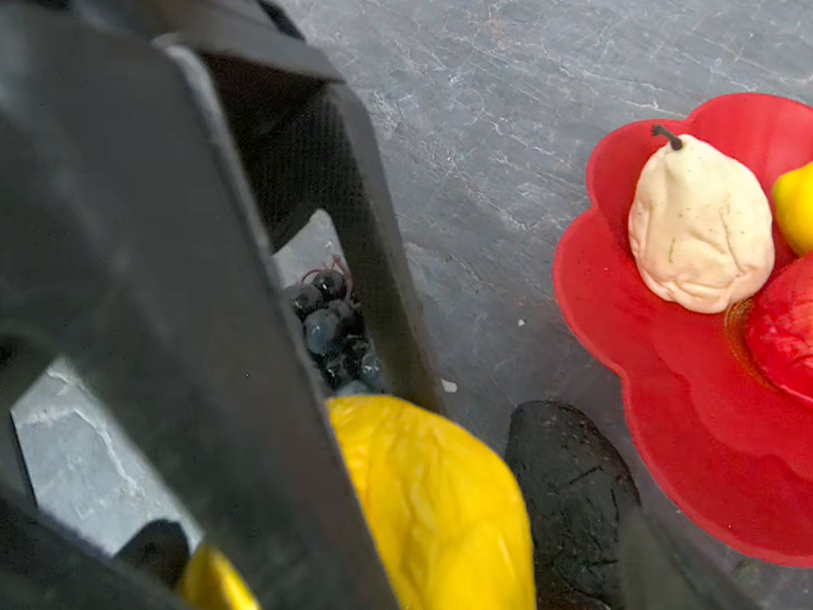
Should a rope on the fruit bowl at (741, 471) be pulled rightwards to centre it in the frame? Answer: no
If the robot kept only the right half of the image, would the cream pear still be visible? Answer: yes
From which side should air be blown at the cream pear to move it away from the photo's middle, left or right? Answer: left
